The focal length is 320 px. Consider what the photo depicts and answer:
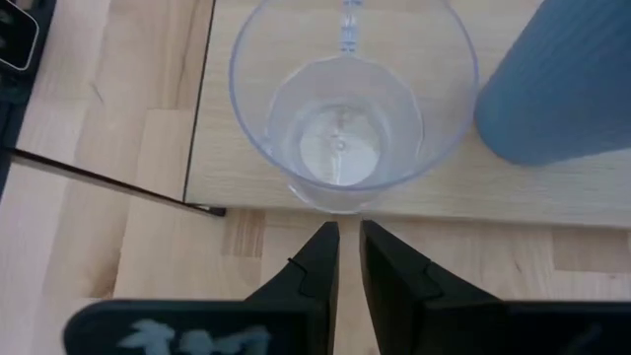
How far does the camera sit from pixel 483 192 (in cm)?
16.7

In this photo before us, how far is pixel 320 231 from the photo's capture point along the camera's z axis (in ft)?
0.311

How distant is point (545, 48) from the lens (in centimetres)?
10.8

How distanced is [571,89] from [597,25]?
0.023 metres

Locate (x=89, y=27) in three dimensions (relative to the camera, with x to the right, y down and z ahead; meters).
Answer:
(-0.180, -0.120, 0.249)

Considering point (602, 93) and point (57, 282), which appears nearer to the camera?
point (602, 93)

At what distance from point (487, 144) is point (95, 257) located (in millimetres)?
252

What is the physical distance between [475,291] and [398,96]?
139mm

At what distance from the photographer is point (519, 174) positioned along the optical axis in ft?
0.555

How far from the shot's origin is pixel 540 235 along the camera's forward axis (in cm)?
20.2

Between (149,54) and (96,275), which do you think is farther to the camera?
(149,54)

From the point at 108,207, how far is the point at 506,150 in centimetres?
24.7

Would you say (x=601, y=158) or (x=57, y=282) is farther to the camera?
(x=57, y=282)

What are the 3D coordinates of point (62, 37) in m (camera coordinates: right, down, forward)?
(-0.200, -0.111, 0.248)

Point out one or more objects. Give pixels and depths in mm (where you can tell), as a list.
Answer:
- clear glass [339, 201]
- blue cup [557, 89]: 109 mm

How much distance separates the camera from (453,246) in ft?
0.664

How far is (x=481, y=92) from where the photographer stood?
0.173 m

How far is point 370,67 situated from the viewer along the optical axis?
0.184 metres
